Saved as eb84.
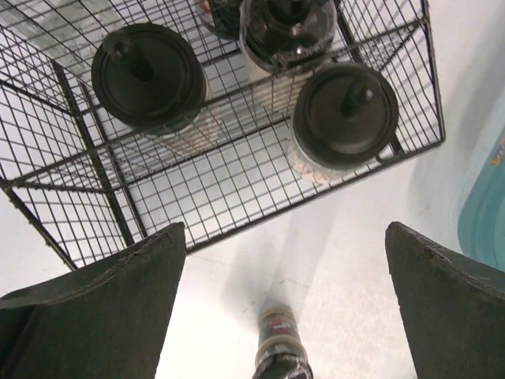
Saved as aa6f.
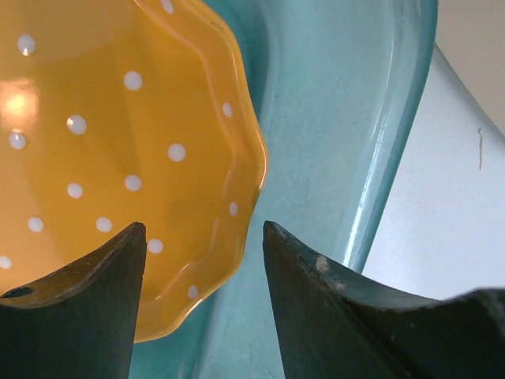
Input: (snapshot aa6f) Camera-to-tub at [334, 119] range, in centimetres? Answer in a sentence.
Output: The range from the camera to the tub at [334, 119] is 18.6 centimetres.
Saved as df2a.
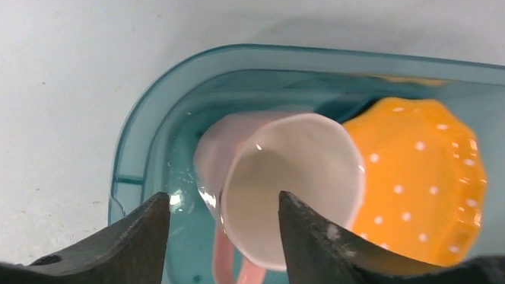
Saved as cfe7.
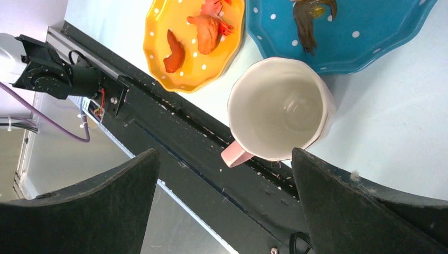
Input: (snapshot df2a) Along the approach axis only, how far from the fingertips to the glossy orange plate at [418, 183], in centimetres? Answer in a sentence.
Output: Along the gripper's pointing direction, the glossy orange plate at [418, 183] lies ahead of the fingertips by 9.5 centimetres.
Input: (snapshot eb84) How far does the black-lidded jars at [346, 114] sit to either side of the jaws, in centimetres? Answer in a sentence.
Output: The left/right gap between the gripper fingers and the black-lidded jars at [346, 114] measures 3.4 centimetres to the right.
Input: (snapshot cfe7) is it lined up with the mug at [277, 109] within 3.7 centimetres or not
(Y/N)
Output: N
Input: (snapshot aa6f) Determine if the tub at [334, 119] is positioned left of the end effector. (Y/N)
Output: N
